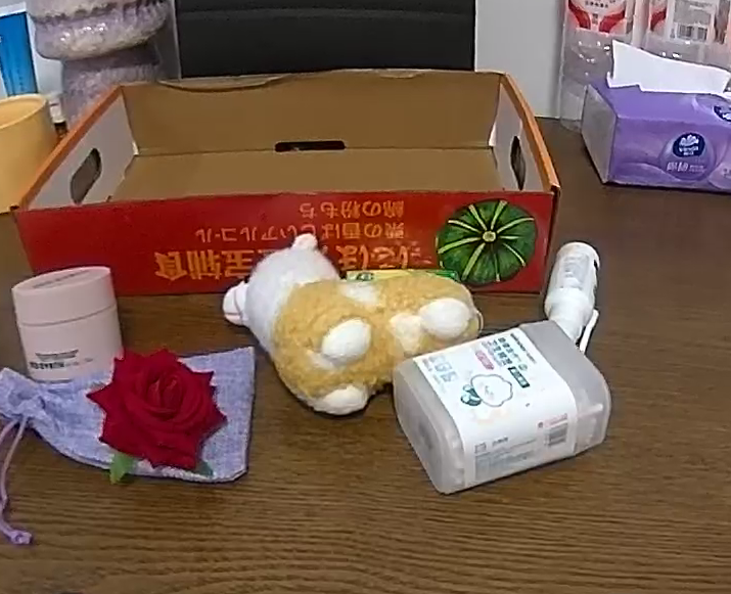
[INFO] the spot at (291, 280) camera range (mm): 392
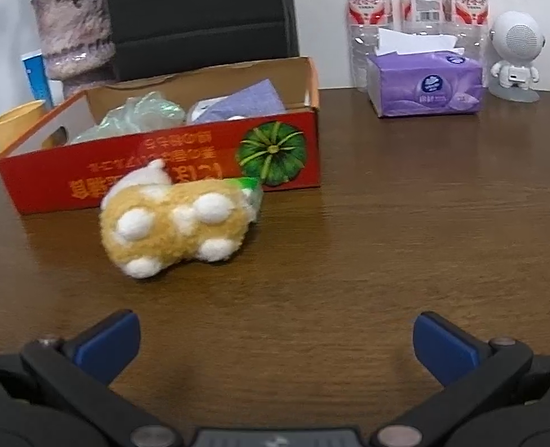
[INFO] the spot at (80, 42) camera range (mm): 557
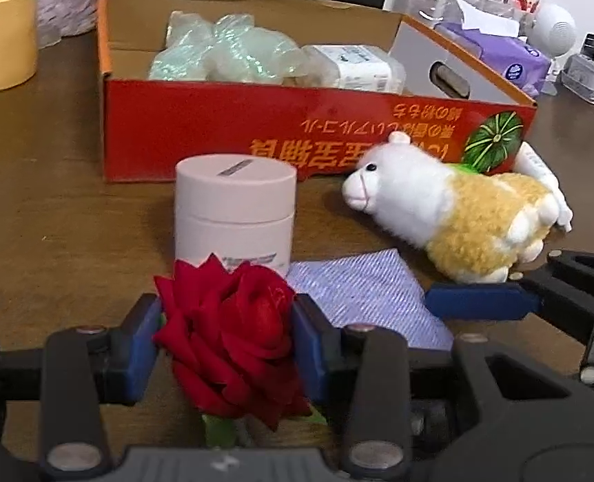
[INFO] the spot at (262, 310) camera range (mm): 141
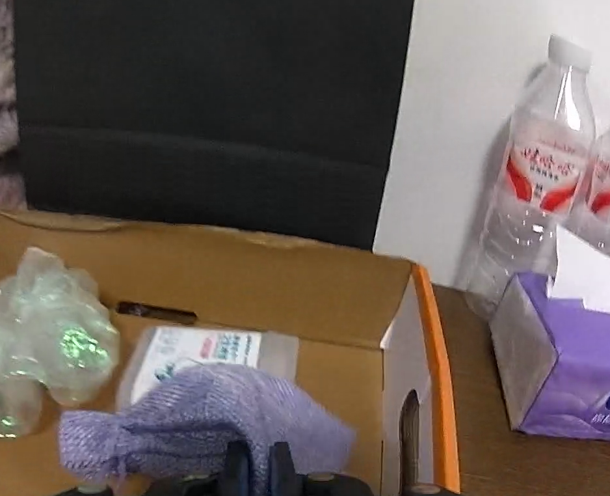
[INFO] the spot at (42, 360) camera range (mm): 215
